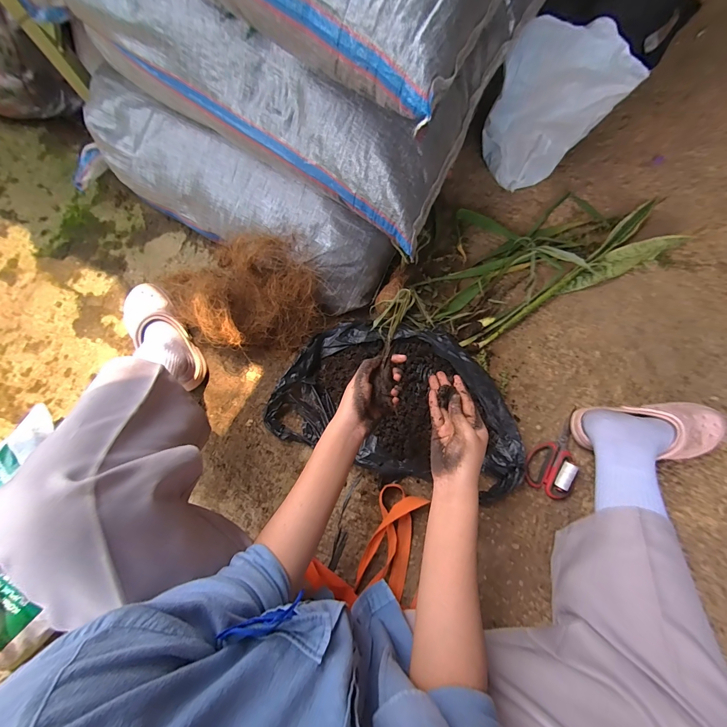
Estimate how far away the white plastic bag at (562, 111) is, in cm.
72.2
